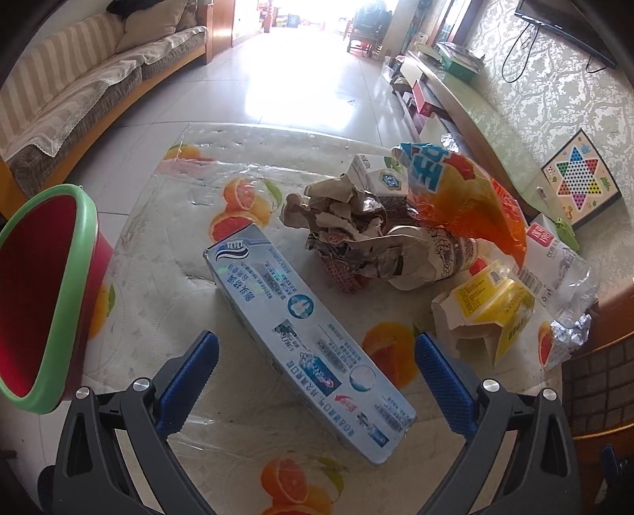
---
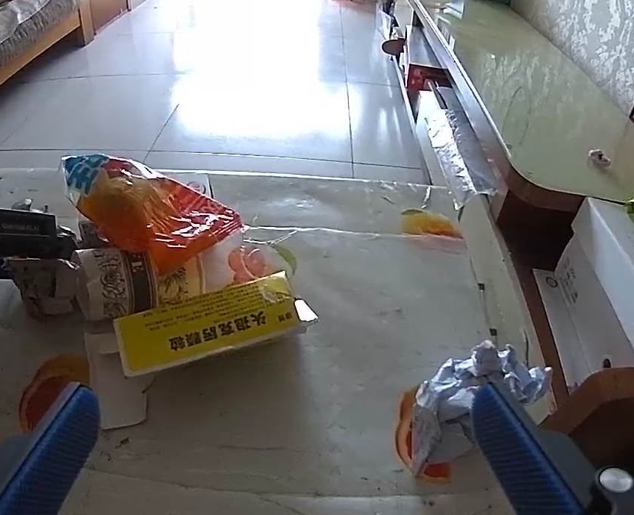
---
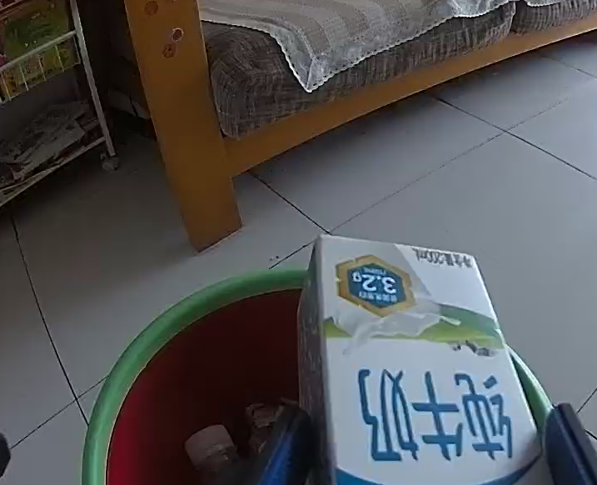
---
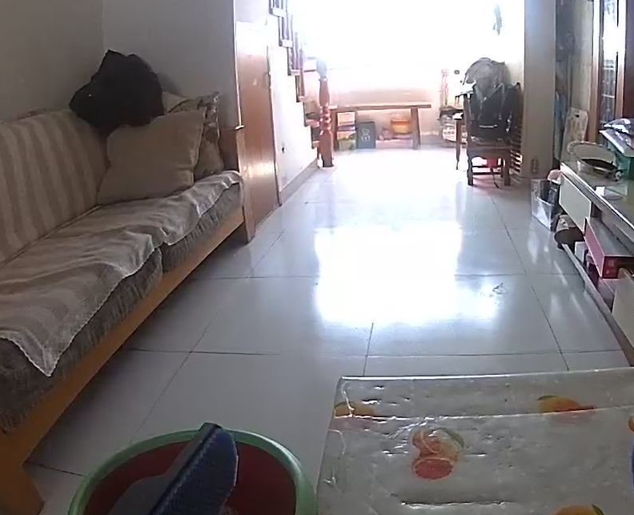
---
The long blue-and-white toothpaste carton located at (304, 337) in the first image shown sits 11.3 cm from the camera.
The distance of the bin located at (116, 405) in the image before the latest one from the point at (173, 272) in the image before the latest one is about 77.5 cm.
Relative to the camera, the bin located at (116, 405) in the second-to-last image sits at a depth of 25.6 cm.
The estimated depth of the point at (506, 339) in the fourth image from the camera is 144.0 cm.
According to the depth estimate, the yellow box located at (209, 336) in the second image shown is 25.1 cm from the camera.
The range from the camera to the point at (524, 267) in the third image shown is 89.4 cm.
